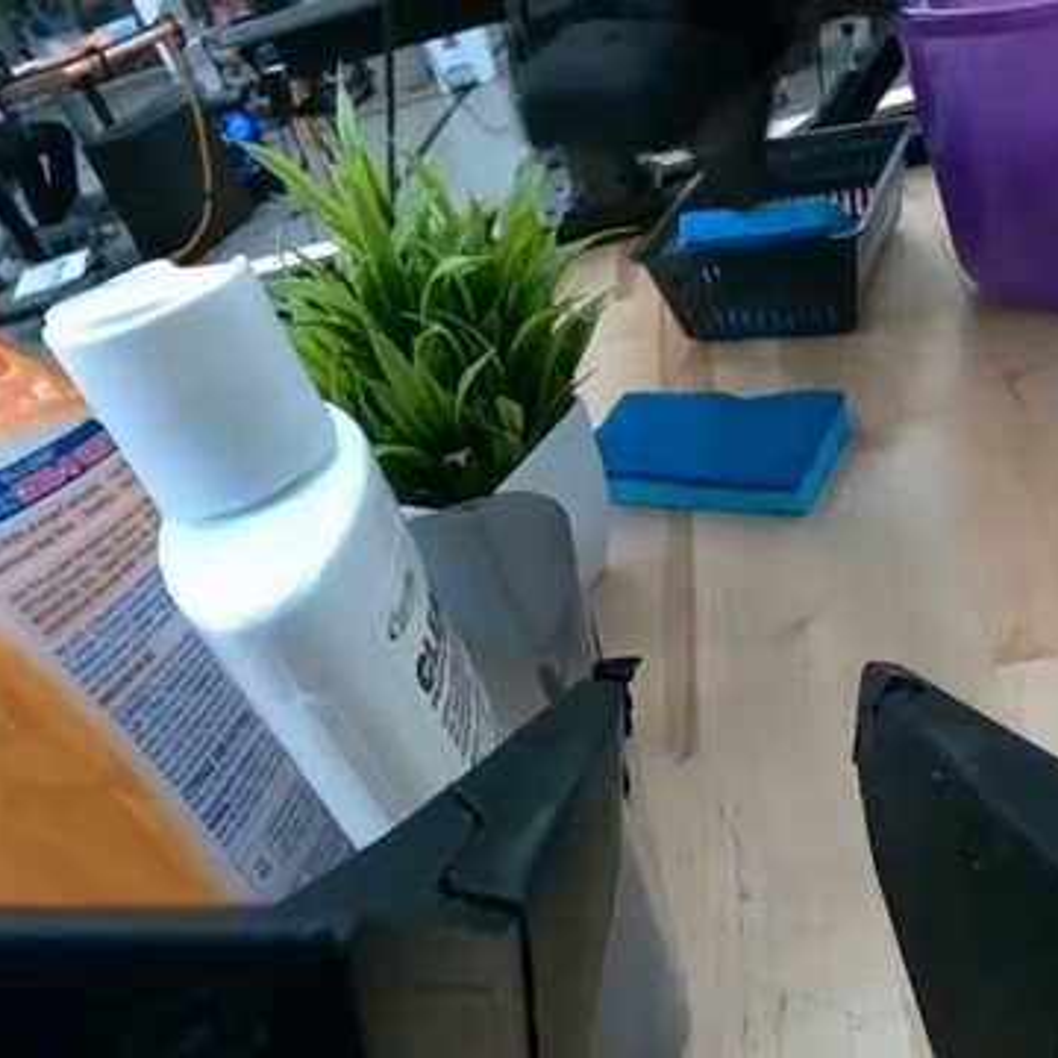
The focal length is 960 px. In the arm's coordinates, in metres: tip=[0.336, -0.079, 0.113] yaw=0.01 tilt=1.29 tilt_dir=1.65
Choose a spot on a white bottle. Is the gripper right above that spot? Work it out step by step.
White bottle: pixel (286, 545)
Where the gripper would land: below the picture
Error right in the picture ≈ -0.055 m
Error up in the picture ≈ 0.022 m
Picture right, in the arm's axes = (cos(yaw), sin(yaw)) = (cos(0.01), sin(0.01)) = (1.000, 0.010)
Picture up, in the arm's axes = (-sin(yaw), cos(yaw)) = (-0.010, 1.000)
Move = error right · picture right + error up · picture up = -0.055 · (1.000, 0.010) + 0.022 · (-0.010, 1.000) = (-0.055, 0.021) m
Goal = tip + move = (0.336, -0.079) + (-0.055, 0.021) = (0.281, -0.058) m
Distance to move = √((-0.055)² + 0.021²) = 0.059 m
Lined up (within 0.02 m)? 0.059 ≥ 0.02, so no
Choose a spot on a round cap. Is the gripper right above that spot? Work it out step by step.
Round cap: pixel (168, 342)
Where the gripper would land: below the picture
Error right in the picture ≈ -0.060 m
Error up in the picture ≈ 0.031 m
Picture right, in the arm's axes = (cos(yaw), sin(yaw)) = (cos(0.01), sin(0.01)) = (1.000, 0.010)
Picture up, in the arm's axes = (-sin(yaw), cos(yaw)) = (-0.010, 1.000)
Move = error right · picture right + error up · picture up = -0.060 · (1.000, 0.010) + 0.031 · (-0.010, 1.000) = (-0.060, 0.030) m
Goal = tip + move = (0.336, -0.079) + (-0.060, 0.030) = (0.276, -0.049) m
Distance to move = √((-0.060)² + 0.030²) = 0.067 m
Lined up (within 0.02 m)? 0.067 ≥ 0.02, so no
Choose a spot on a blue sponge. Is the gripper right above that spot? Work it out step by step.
Blue sponge: pixel (730, 454)
Where the gripper would land: below the picture
Error right in the picture ≈ -0.010 m
Error up in the picture ≈ 0.238 m
Picture right, in the arm's axes = (cos(yaw), sin(yaw)) = (cos(0.01), sin(0.01)) = (1.000, 0.010)
Picture up, in the arm's axes = (-sin(yaw), cos(yaw)) = (-0.010, 1.000)
Move = error right · picture right + error up · picture up = -0.010 · (1.000, 0.010) + 0.238 · (-0.010, 1.000) = (-0.012, 0.238) m
Goal = tip + move = (0.336, -0.079) + (-0.012, 0.238) = (0.324, 0.159) m
Distance to move = √((-0.012)² + 0.238²) = 0.238 m
Lined up (within 0.02 m)? 0.238 ≥ 0.02, so no
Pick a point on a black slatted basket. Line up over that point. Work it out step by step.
Black slatted basket: pixel (745, 292)
Where the gripper would land: below the picture
Error right in the picture ≈ 0.009 m
Error up in the picture ≈ 0.354 m
Picture right, in the arm's axes = (cos(yaw), sin(yaw)) = (cos(0.01), sin(0.01)) = (1.000, 0.010)
Picture up, in the arm's axes = (-sin(yaw), cos(yaw)) = (-0.010, 1.000)
Move = error right · picture right + error up · picture up = 0.009 · (1.000, 0.010) + 0.354 · (-0.010, 1.000) = (0.005, 0.354) m
Goal = tip + move = (0.336, -0.079) + (0.005, 0.354) = (0.341, 0.275) m
Distance to move = √(0.005² + 0.354²) = 0.354 m
Lined up before the move (within 0.02 m)? 0.354 ≥ 0.02, so no
